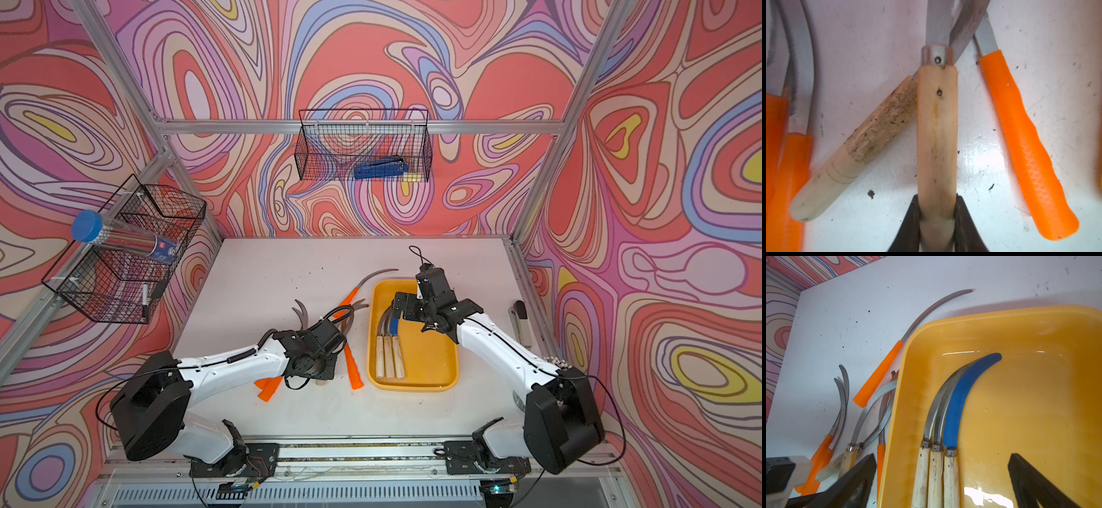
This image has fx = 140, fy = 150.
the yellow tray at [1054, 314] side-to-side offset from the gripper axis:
right 12 centimetres
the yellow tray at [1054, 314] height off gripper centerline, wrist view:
up 8 centimetres
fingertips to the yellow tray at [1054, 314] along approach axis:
11 centimetres
